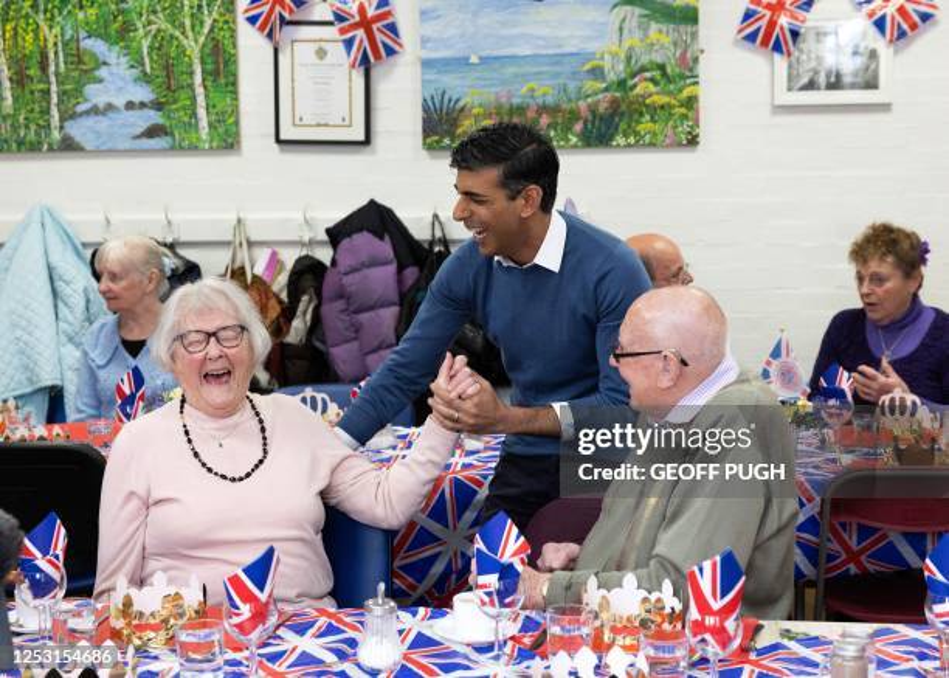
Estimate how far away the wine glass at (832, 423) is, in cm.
435.5
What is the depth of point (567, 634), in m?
2.08
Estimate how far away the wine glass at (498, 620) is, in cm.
219.1
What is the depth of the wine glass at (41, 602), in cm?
231.8
